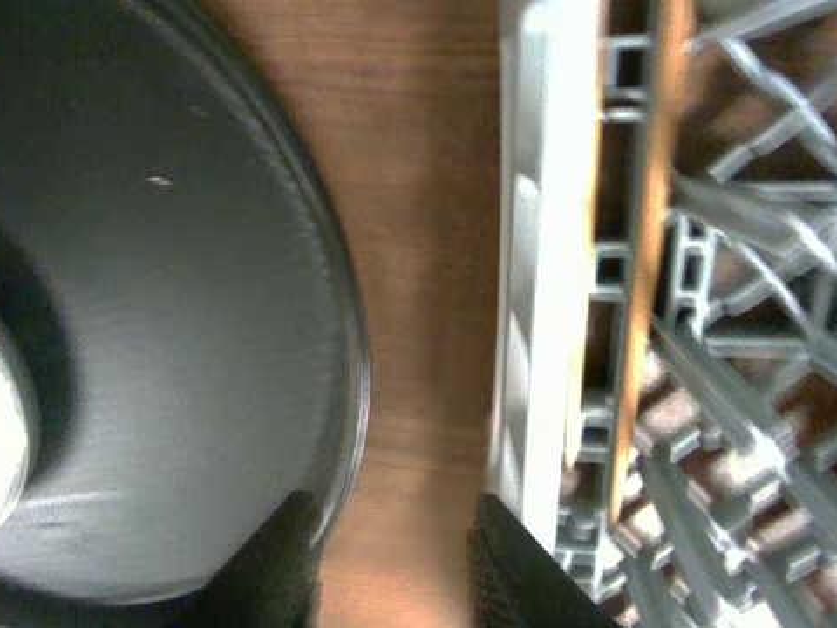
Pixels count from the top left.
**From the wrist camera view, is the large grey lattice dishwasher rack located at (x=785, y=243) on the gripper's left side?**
No.

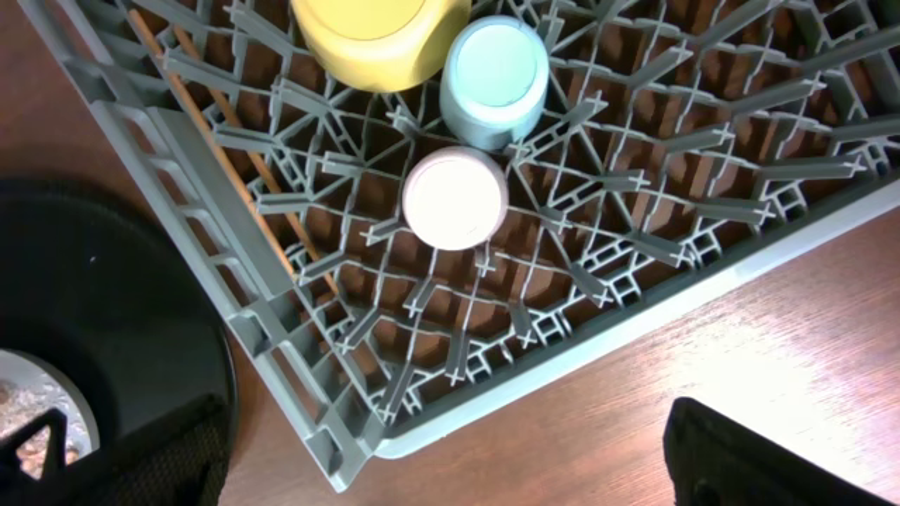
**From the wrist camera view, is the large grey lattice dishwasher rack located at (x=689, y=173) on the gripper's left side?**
No.

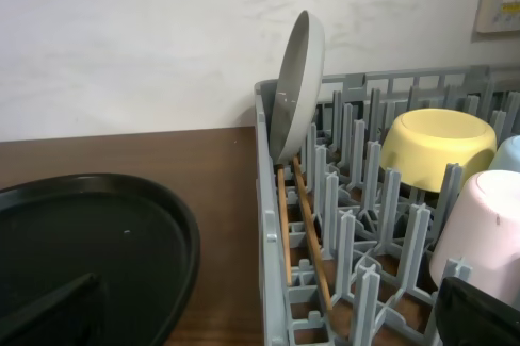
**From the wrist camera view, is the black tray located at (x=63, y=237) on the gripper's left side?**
Yes.

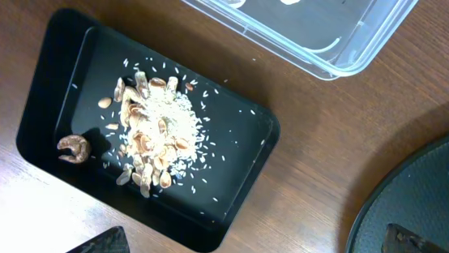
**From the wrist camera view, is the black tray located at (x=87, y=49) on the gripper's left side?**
Yes.

